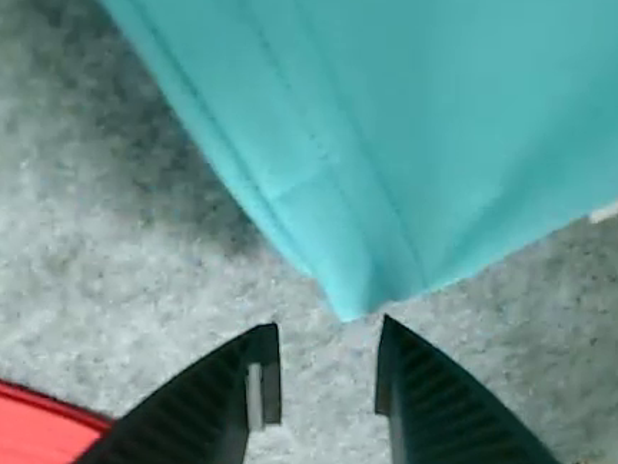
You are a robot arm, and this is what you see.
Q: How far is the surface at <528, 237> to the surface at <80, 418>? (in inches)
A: about 4.3 in
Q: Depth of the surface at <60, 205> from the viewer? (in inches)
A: about 4.5 in
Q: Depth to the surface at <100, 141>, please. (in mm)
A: about 107 mm
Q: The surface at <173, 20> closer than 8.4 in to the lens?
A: yes
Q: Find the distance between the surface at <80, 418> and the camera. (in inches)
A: about 5.8 in
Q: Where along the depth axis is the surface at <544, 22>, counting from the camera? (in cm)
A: about 11.2 cm
